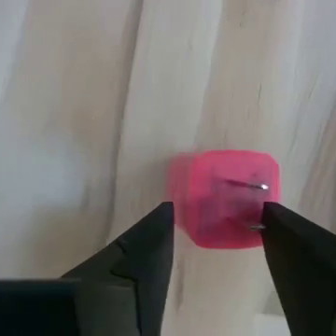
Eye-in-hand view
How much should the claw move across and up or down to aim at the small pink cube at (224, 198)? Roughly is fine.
Left by 1 millimetre, up by 9 millimetres
